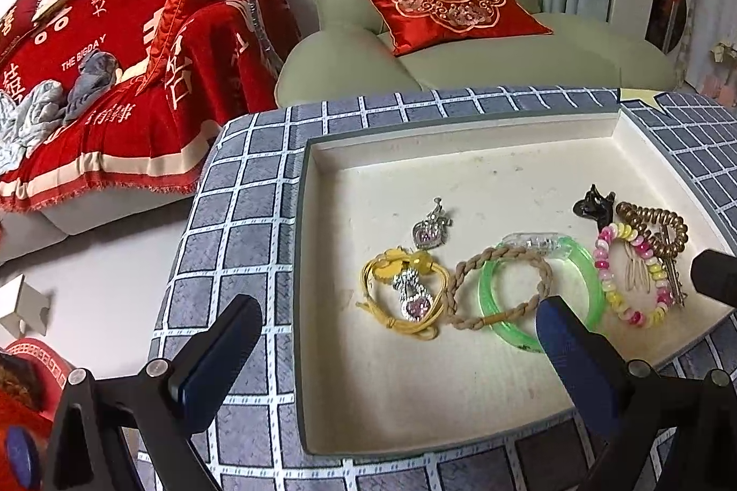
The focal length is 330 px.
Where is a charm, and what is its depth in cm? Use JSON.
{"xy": [417, 301], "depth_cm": 17.1}
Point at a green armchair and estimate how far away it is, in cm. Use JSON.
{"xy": [339, 52], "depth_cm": 60.4}
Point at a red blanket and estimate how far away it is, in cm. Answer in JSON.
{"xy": [152, 139], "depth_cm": 65.2}
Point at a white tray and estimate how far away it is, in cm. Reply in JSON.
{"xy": [372, 388], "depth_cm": 14.8}
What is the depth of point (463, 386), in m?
0.146
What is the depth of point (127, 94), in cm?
69.4
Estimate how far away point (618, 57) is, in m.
0.622
